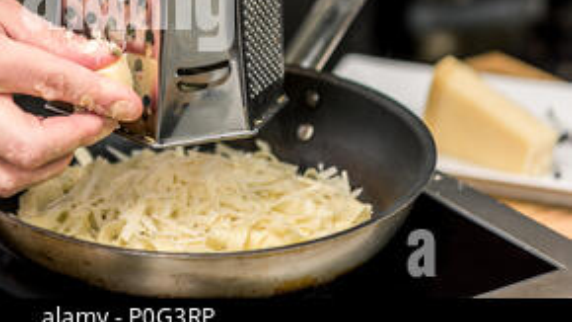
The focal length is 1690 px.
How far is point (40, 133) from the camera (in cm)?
84.1
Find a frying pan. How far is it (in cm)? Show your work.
Location: (294, 139)
Edges: (85, 281), (381, 95)
Apparent size = sqrt((381 - 85)^2 + (281 - 95)^2) = 350 px
Real size ≈ 20.1 cm
Distance = focal length * real size / apparent size = 1690 * 20.1 / 350 = 97.1 cm
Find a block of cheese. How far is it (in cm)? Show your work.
Location: (486, 123)
Edges: (430, 85), (549, 168)
Apparent size = sqrt((549 - 430)^2 + (168 - 85)^2) = 145 px
Real size ≈ 9.5 cm
Distance = focal length * real size / apparent size = 1690 * 9.5 / 145 = 110.7 cm
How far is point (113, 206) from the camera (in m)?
0.954
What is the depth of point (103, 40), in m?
0.891
